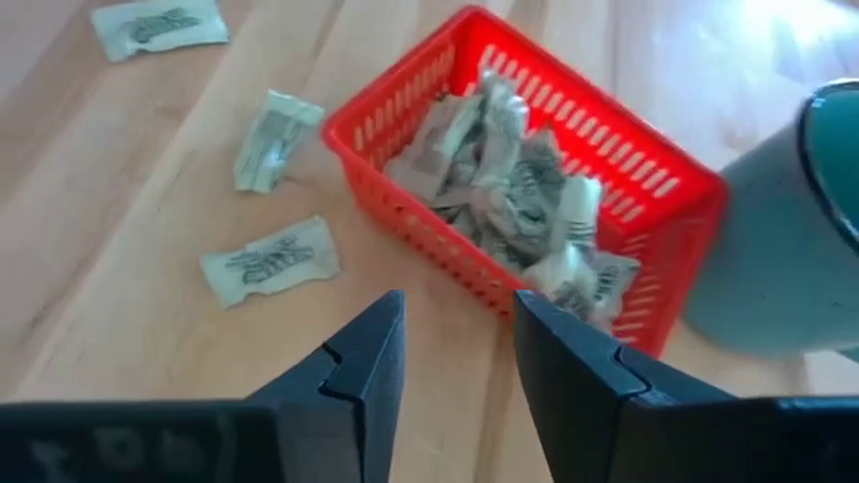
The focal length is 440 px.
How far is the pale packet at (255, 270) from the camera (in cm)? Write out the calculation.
Physical size ≈ 5.3 cm
Endpoints: (211, 286), (332, 243)
Size in the image = √((332 − 211)² + (286 − 243)²) = 128 px
Distance from the camera = focal length × physical size / size in the image = 440 × 5.3 / 128 = 18.2 cm
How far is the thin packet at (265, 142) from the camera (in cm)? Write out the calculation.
Physical size ≈ 2.1 cm
Endpoints: (248, 134), (290, 154)
Size in the image = √((290 − 248)² + (154 − 134)²) = 47 px
Distance from the camera = focal length × physical size / size in the image = 440 × 2.1 / 47 = 19.7 cm
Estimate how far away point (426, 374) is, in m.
0.19
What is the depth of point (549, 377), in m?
0.09
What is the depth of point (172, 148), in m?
0.21
